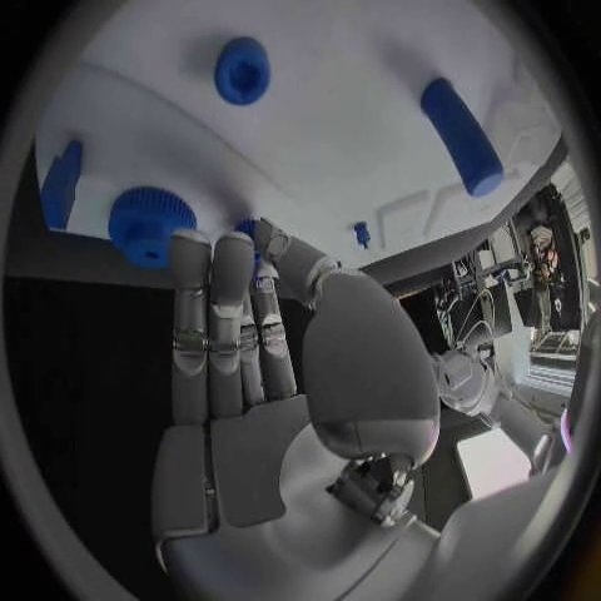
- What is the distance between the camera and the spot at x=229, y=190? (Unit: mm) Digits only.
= 91
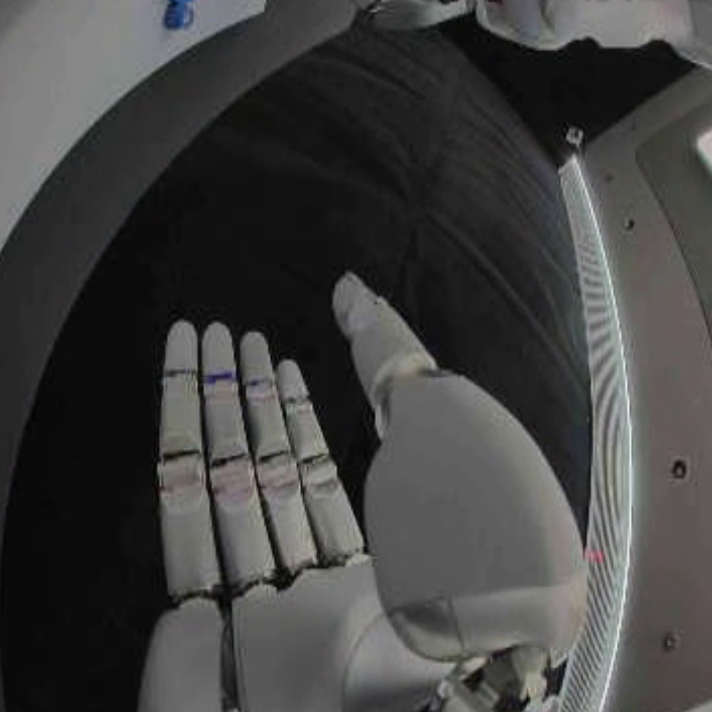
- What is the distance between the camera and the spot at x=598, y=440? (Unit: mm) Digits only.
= 1042
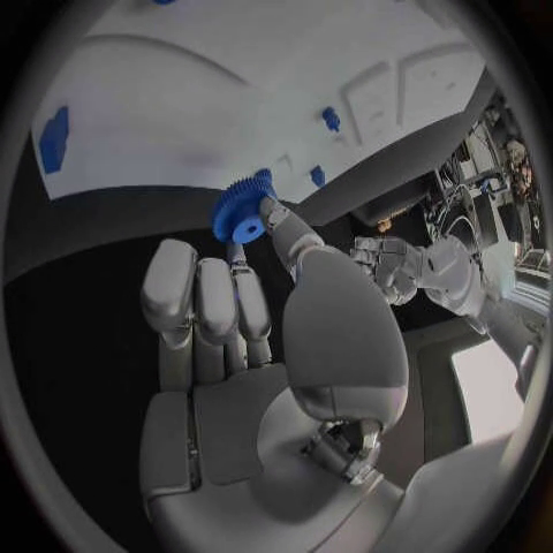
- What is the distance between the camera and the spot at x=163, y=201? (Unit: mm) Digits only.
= 154
